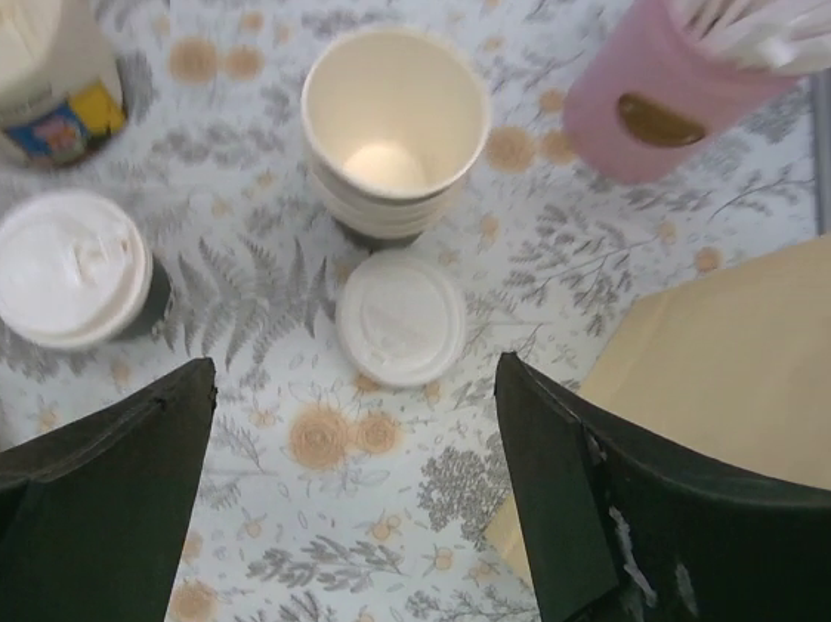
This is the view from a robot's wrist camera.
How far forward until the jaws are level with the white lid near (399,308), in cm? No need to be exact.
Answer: Approx. 18 cm.
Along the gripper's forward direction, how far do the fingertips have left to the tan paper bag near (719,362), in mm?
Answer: It's 72 mm.
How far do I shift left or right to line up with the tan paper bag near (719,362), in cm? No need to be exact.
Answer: 17 cm to the right, more or less.
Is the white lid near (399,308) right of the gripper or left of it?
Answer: For the white lid near (399,308), it's right.
